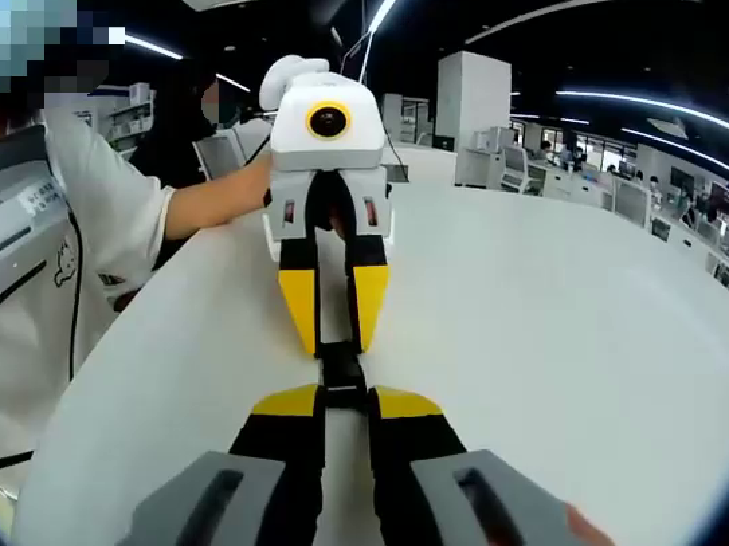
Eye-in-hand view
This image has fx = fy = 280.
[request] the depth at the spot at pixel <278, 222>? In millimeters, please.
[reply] 175 mm
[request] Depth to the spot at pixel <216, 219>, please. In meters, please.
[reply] 0.332 m
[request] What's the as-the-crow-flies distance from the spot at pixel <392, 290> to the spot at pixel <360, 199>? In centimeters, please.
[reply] 7.9 cm
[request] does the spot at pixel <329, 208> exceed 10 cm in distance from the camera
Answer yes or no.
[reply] yes
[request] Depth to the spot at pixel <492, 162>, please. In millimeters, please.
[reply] 3581 mm
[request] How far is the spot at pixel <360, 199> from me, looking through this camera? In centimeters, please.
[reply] 18.6 cm
